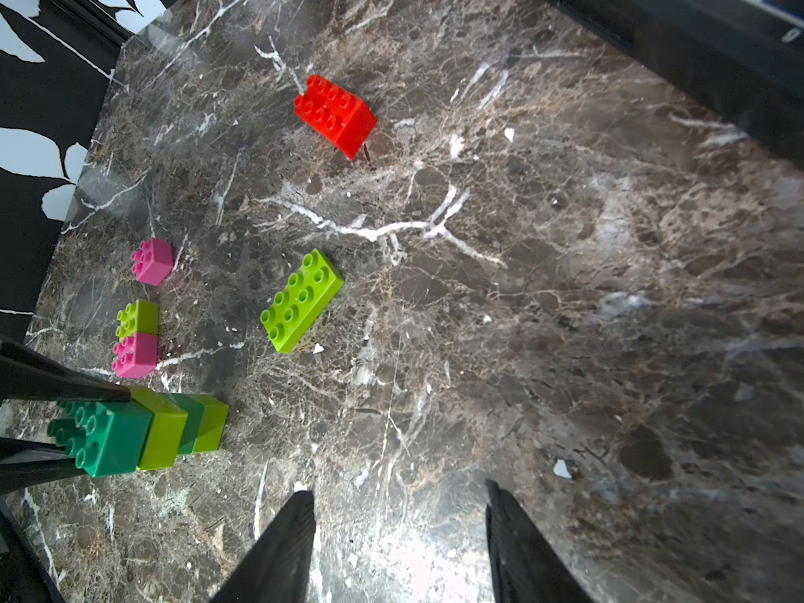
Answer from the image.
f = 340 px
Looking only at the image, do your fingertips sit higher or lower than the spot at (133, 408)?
Lower
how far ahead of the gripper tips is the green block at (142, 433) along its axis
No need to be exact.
8 cm
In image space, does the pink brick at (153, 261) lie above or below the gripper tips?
Above
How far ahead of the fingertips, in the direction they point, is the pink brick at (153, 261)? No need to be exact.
25 cm
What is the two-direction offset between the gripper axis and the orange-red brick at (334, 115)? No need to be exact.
Left 5 cm, up 10 cm
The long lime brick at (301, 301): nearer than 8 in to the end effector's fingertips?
Yes
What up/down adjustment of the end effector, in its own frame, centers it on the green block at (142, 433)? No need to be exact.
Down 6 cm
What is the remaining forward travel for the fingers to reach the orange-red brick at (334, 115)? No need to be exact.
20 cm
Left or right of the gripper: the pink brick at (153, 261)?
Left
